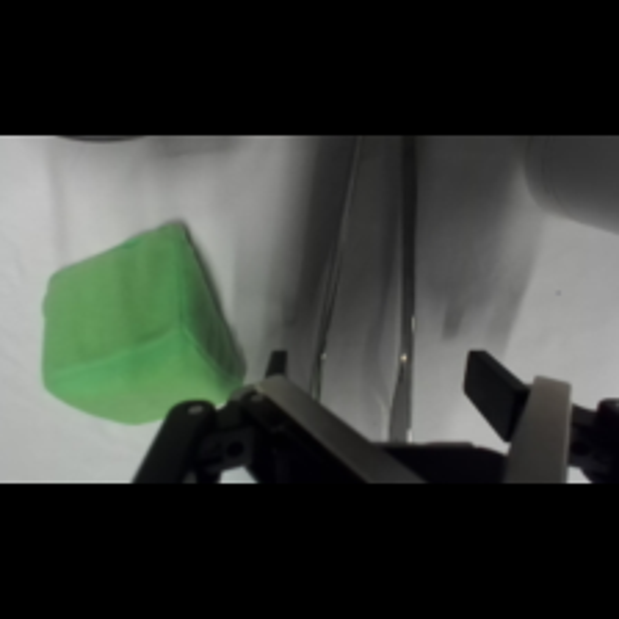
Q1. distance camera the point at <396, 302>
A1. 19.1 cm

Q2. Which one's further back, the point at <573, 277> or the green block at <131, 332>?
A2. The point at <573, 277>

Q3. what is distance of the point at <48, 261> to the camera
A3. 18.6 cm

Q4. Compute the depth of the point at <451, 305> in camera coordinates.
A4. 19.1 cm

Q5. the depth at the point at <545, 341>?
A5. 19.7 cm

Q6. The point at <548, 286>: less than 10 cm from camera? Yes or no?
A6. No

